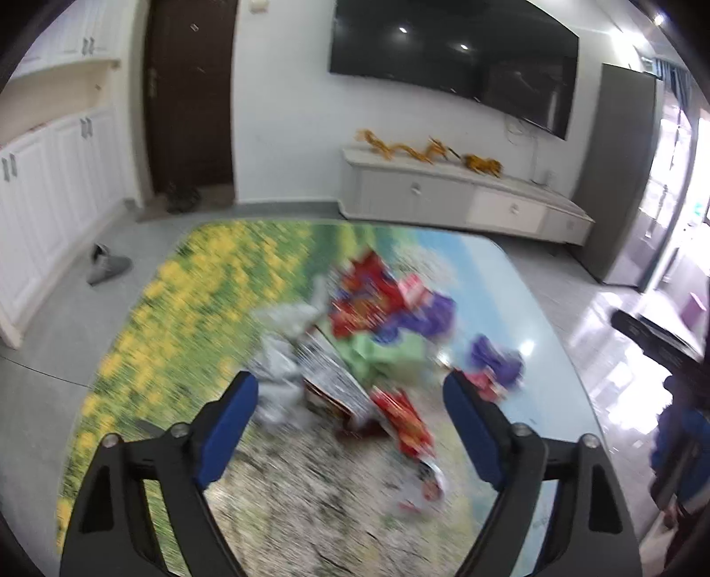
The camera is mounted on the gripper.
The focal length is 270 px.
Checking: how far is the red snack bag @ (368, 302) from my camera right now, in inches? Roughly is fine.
10 inches
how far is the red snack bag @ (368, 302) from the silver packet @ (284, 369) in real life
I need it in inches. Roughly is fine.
4 inches
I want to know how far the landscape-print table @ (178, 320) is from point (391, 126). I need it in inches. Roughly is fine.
55 inches
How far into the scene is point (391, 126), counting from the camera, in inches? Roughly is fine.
48 inches
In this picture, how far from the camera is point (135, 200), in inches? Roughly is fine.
62 inches
